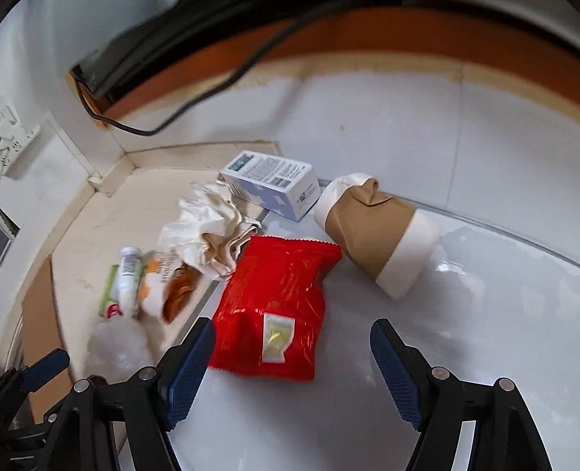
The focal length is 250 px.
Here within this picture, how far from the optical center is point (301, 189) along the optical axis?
222 mm

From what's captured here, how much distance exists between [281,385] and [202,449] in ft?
0.28

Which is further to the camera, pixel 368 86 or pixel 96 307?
pixel 96 307

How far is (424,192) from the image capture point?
7.26 inches

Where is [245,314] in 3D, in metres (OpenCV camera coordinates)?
(-0.029, 0.051, 0.155)

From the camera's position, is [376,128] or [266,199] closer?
[376,128]

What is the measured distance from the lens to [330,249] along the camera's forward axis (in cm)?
18.3

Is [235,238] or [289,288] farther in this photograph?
[235,238]

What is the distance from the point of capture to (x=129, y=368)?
0.18m

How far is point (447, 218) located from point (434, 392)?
0.566 ft

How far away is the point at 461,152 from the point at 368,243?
0.314ft

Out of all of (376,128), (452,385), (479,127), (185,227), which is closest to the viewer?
(452,385)

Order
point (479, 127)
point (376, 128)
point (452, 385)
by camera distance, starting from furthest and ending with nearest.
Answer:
point (376, 128)
point (479, 127)
point (452, 385)

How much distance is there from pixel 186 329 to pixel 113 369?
105 mm

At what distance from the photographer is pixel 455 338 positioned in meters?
0.14

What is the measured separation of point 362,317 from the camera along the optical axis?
0.17 meters

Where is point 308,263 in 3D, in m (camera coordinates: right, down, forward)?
(0.013, 0.020, 0.177)

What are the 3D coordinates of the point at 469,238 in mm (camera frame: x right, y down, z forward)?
(153, -1, 175)

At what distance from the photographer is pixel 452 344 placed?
135mm

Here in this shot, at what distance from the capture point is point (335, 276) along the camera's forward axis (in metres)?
0.19

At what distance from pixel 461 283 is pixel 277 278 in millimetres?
141

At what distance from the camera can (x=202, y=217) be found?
0.708 feet

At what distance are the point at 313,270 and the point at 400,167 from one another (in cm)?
10.5
